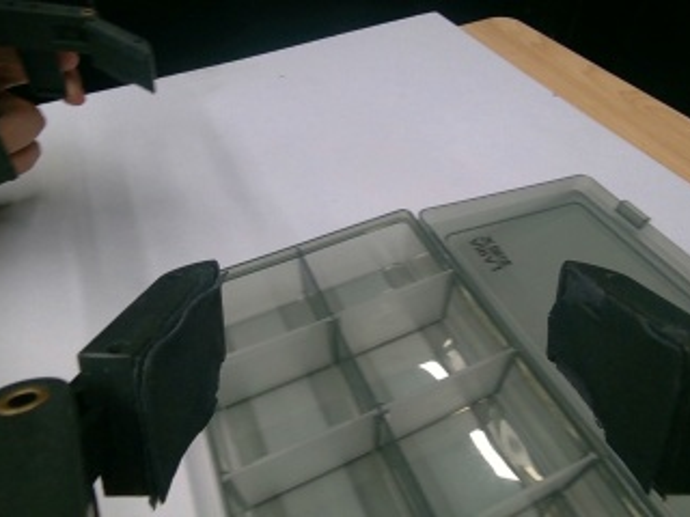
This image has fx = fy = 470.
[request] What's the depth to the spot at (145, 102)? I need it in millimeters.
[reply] 419 mm
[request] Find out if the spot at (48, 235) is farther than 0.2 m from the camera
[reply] yes
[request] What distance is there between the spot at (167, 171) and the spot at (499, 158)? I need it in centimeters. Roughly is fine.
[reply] 25 cm
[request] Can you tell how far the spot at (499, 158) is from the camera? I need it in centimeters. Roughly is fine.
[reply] 35 cm
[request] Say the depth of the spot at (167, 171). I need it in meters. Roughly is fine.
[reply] 0.35 m
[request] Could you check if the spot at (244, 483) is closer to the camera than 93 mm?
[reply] no
